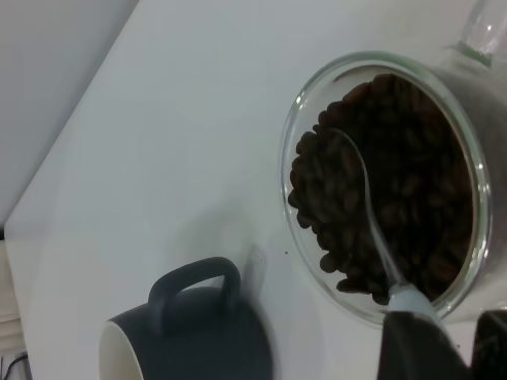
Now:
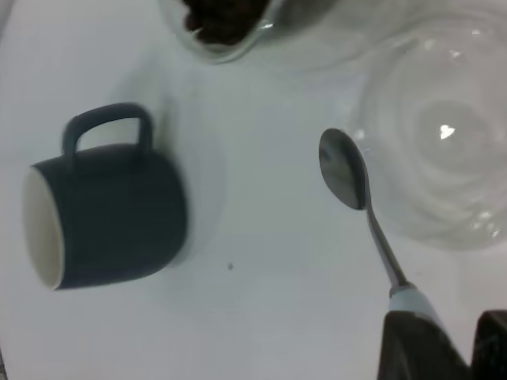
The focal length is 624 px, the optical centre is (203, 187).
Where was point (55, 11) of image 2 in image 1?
[123, 125]
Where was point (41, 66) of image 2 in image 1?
[104, 172]
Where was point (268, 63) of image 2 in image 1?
hidden
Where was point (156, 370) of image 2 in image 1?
out of view
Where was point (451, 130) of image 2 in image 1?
out of view
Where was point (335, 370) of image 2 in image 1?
out of view
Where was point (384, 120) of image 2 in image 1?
out of view
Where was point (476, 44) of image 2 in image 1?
out of view
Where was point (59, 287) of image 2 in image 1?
out of view
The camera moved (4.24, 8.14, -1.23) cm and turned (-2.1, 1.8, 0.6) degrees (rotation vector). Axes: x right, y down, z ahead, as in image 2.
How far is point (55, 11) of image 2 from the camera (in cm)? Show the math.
Same point in image 1: (123, 125)
Lens distortion: small
Without the rotation = (123, 125) rotated by (2.1, -1.8, -0.6) degrees = (102, 102)
Parallax in y = 102 - 11 = 91 px
Pixels from centre = 102 - 187 = -85 px
Depth = (focal length · move down - pixels from centre · move ahead) / parallax = (624 · 8.14 - (-85) · (-1.23)) / 91 = (5079.36 - 104.55) / 91 = 4974.81 / 91 = 54.7 cm
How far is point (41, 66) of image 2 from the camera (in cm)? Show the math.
Same point in image 1: (104, 172)
Lens distortion: small
Without the rotation = (104, 172) rotated by (2.1, -1.8, -0.6) degrees = (83, 150)
Parallax in y = 150 - 66 = 84 px
Pixels from centre = 150 - 187 = -37 px
Depth = (focal length · move down - pixels from centre · move ahead) / parallax = (624 · 8.14 - (-37) · (-1.23)) / 84 = (5079.36 - 45.51) / 84 = 5033.85 / 84 = 59.9 cm
